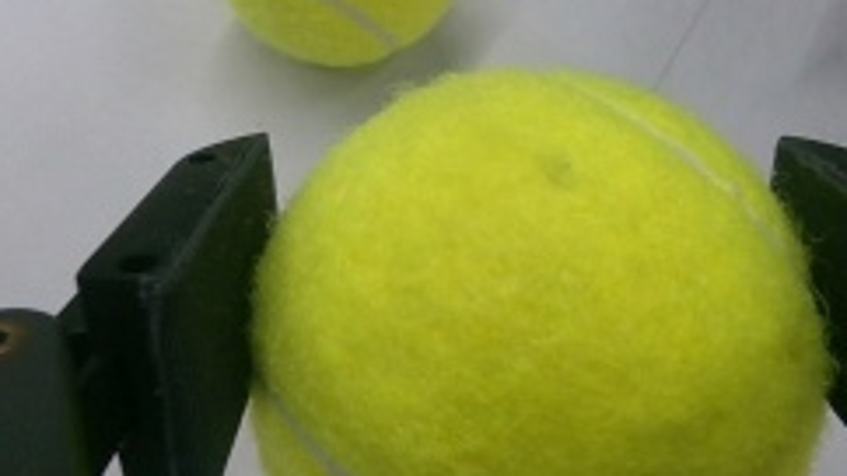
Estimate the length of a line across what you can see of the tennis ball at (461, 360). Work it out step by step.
Physical span ≈ 6.8 cm
Endpoints: (257, 360), (827, 360)
Span in pixels = 827 - 257 = 570 px
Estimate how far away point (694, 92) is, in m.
0.23
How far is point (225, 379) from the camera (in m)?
0.09
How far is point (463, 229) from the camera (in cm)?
8.1
